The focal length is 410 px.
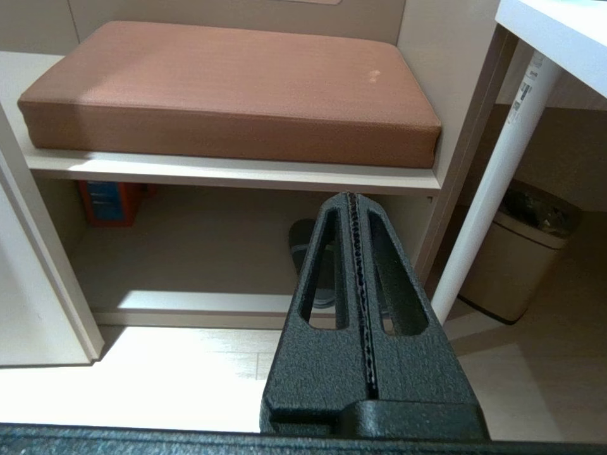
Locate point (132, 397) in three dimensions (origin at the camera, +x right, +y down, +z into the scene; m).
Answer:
(-0.332, 0.330, 0.792)

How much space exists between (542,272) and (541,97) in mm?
490

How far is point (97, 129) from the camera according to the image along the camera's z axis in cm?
65.3

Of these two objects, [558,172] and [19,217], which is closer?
[19,217]

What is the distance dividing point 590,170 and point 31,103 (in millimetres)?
1492

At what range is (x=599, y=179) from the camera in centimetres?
130.8

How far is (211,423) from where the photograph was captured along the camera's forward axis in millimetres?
770

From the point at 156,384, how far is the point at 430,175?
663 millimetres

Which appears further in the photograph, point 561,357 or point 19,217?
point 561,357

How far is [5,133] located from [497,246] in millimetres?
894

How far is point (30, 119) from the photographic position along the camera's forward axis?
0.641 meters

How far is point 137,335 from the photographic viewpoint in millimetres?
890

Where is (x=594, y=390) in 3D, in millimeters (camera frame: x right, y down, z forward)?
(633, 356, 864)

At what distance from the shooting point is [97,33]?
33.10 inches

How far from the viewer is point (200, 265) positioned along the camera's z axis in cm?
97.6

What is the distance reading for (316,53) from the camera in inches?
33.67

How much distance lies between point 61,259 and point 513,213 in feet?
2.848

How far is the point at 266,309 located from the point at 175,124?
1.452 feet

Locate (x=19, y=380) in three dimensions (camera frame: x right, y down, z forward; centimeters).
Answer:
(-55.5, 30.0, 79.7)

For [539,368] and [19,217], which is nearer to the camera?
[19,217]

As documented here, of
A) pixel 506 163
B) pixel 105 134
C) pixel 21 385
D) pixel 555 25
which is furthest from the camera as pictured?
pixel 21 385

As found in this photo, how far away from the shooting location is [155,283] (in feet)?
3.055

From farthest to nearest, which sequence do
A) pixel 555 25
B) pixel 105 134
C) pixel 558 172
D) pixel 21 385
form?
1. pixel 558 172
2. pixel 21 385
3. pixel 105 134
4. pixel 555 25
